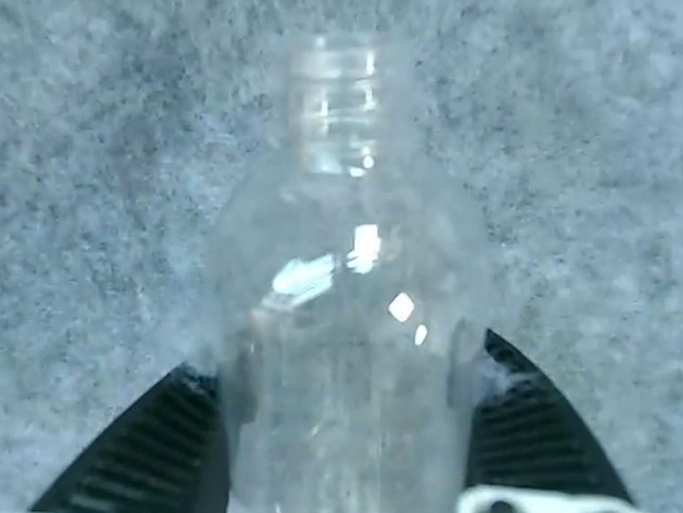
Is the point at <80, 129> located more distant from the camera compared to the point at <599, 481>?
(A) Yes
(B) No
(A) Yes
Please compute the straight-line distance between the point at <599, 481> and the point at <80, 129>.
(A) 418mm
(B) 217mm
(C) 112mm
(C) 112mm
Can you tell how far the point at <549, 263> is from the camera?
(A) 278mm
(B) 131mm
(B) 131mm
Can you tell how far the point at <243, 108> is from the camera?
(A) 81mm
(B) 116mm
(B) 116mm
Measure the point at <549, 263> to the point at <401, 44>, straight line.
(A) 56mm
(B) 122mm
(A) 56mm
